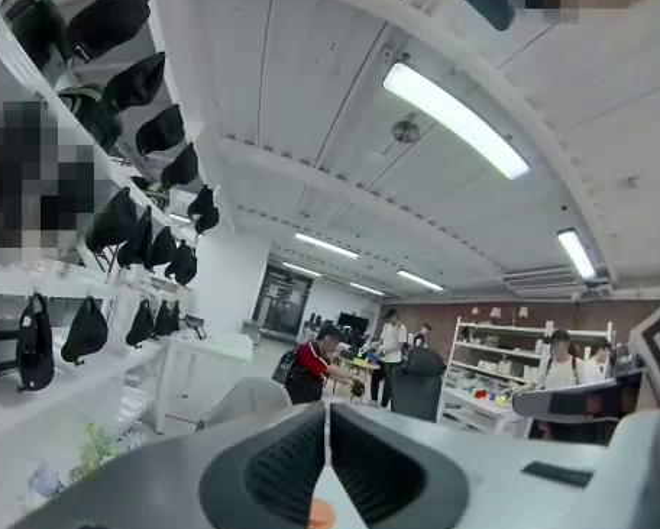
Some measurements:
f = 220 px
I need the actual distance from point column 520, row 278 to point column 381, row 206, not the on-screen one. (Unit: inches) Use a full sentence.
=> The estimated distance from point column 381, row 206 to point column 520, row 278 is 112.7 inches.
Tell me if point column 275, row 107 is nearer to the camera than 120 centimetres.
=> no
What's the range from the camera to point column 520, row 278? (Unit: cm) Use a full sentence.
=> The estimated depth of point column 520, row 278 from the camera is 318.1 centimetres.
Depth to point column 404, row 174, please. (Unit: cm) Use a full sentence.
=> The camera is separated from point column 404, row 174 by 236.6 centimetres.
